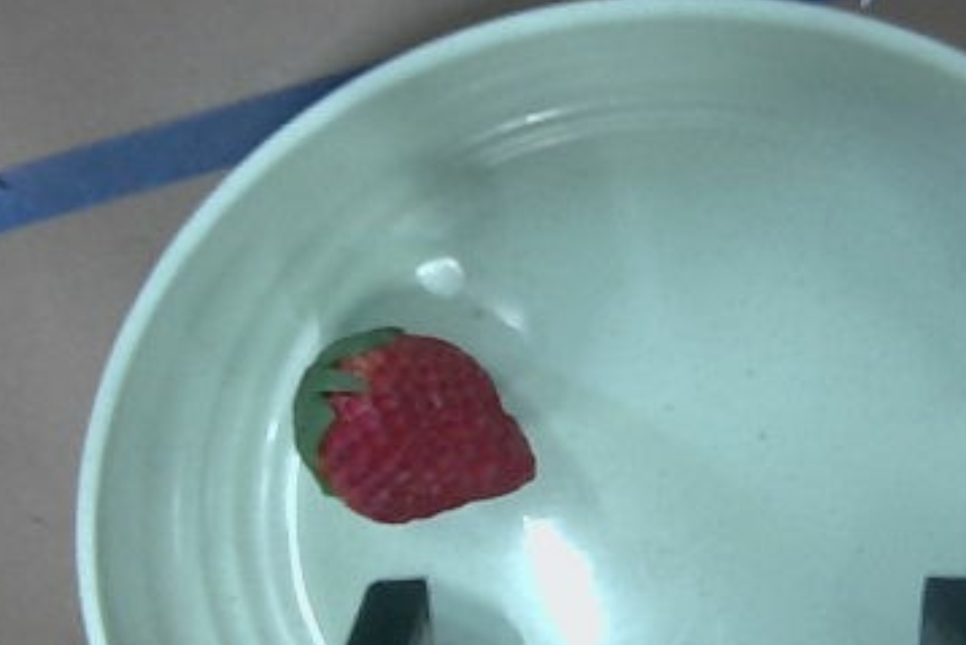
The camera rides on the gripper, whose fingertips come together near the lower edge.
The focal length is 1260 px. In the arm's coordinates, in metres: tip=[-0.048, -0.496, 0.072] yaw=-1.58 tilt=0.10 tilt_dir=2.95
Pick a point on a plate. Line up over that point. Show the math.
Plate: at (832, 325)
Going straight down, the gripper lands at: (668, 448)
Gap right in the picture: about 0.027 m
Gap up in the picture: about 0.022 m
Picture right, in the arm's axes = (cos(yaw), sin(yaw)) = (cos(-1.58), sin(-1.58)) = (-0.009, -1.000)
Picture up, in the arm's axes = (-sin(yaw), cos(yaw)) = (1.000, -0.009)
Move = gap right * picture right + gap up * picture up = 0.027 * (-0.009, -1.000) + 0.022 * (1.000, -0.009) = (0.022, -0.027) m
Target = tip + move = (-0.048, -0.496) + (0.022, -0.027) = (-0.026, -0.523) m
Length of the move = sqrt(0.022^2 + (-0.027)^2) = 0.035 m
Lined up before moving (within 0.02 m)? 0.035 >= 0.02, so no
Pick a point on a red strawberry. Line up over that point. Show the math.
Red strawberry: at (408, 433)
Going straight down, the gripper lands at: (668, 448)
Gap right in the picture: about -0.039 m
Gap up in the picture: about 0.014 m
Picture right, in the arm's axes = (cos(yaw), sin(yaw)) = (cos(-1.58), sin(-1.58)) = (-0.009, -1.000)
Picture up, in the arm's axes = (-sin(yaw), cos(yaw)) = (1.000, -0.009)
Move = gap right * picture right + gap up * picture up = -0.039 * (-0.009, -1.000) + 0.014 * (1.000, -0.009) = (0.014, 0.039) m
Target = tip + move = (-0.048, -0.496) + (0.014, 0.039) = (-0.034, -0.457) m
Length of the move = sqrt(0.014^2 + 0.039^2) = 0.041 m
Lined up before moving (within 0.02 m)? 0.041 >= 0.02, so no
